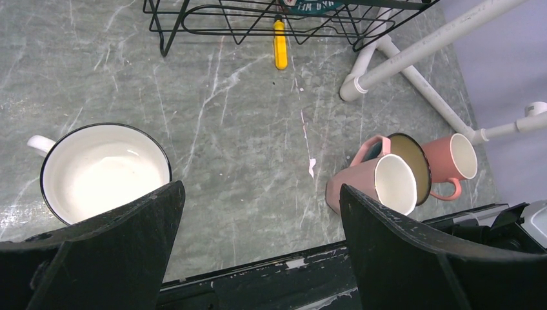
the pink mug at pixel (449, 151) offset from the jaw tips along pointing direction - 0.224 m
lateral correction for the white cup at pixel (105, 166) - left
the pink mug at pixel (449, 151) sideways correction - right by 0.302 m
